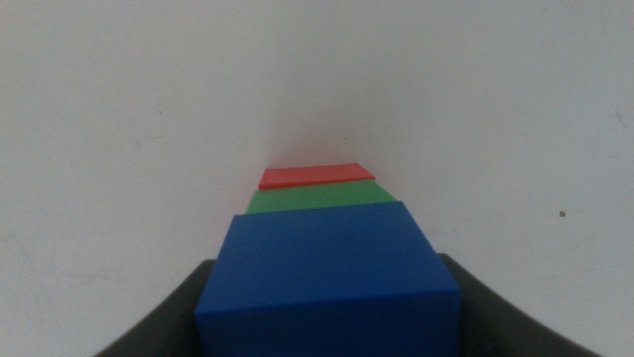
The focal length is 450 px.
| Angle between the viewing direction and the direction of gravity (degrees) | 8 |
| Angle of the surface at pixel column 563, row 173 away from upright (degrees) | 90 |
